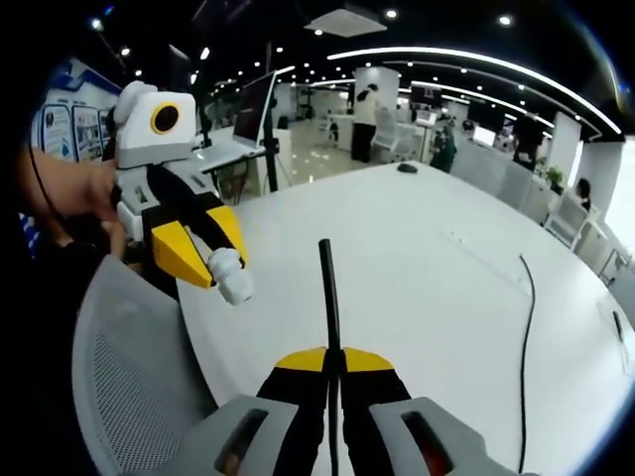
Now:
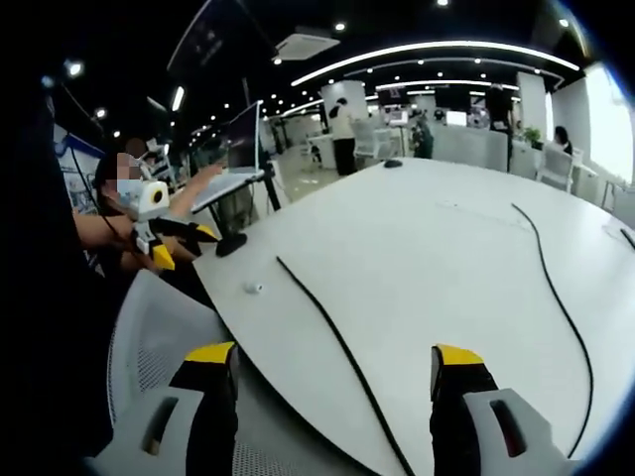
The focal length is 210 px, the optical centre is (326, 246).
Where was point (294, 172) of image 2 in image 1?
[307, 144]
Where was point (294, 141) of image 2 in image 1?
[315, 113]
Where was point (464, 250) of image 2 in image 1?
[453, 301]
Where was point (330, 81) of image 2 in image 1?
[367, 64]
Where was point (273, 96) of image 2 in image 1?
[305, 65]
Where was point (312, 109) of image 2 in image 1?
[342, 86]
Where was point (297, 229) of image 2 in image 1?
[283, 223]
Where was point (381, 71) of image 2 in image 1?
[421, 68]
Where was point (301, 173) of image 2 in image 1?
[314, 146]
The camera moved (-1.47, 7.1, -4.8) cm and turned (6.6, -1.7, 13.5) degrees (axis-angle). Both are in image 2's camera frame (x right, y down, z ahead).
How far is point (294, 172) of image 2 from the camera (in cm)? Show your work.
In image 1: (307, 144)
Lens distortion: too large to triangulate
Depth ~ 472.8 cm
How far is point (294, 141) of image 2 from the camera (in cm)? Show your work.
In image 1: (315, 113)
Lens distortion: too large to triangulate
Depth ~ 524.7 cm
